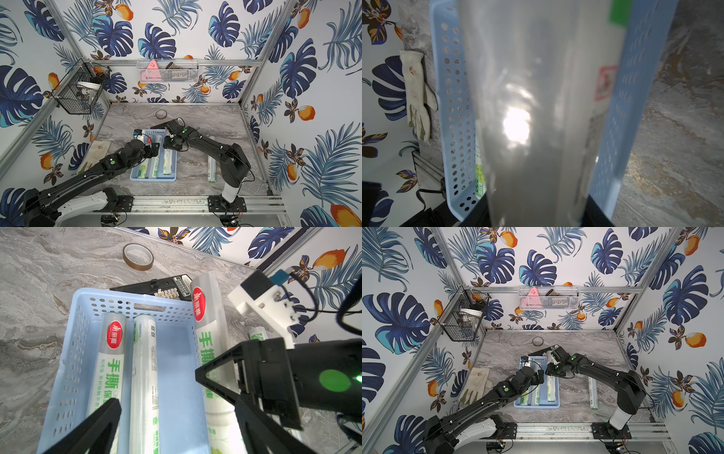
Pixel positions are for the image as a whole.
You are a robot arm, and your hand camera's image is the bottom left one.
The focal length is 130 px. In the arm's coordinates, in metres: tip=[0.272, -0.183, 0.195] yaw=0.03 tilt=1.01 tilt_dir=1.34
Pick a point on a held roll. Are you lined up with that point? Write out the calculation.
Held roll: at (207, 336)
Where the gripper would land if lowered straight down: (146, 407)
Gap right in the picture ≈ 0.058 m
Gap up in the picture ≈ 0.082 m
Picture right, in the arm's axes = (cos(yaw), sin(yaw)) = (cos(0.03), sin(0.03)) = (1.000, 0.030)
Picture up, in the arm's axes = (-sin(yaw), cos(yaw)) = (-0.030, 1.000)
Move = gap right × picture right + gap up × picture up = 0.058 × (1.000, 0.030) + 0.082 × (-0.030, 1.000) = (0.056, 0.084) m
Target = tip + move = (0.272, -0.183) + (0.056, 0.084) = (0.328, -0.099) m
Distance to move = √(0.056² + 0.084²) = 0.101 m
Lined up (within 0.02 m)? 0.101 ≥ 0.02, so no
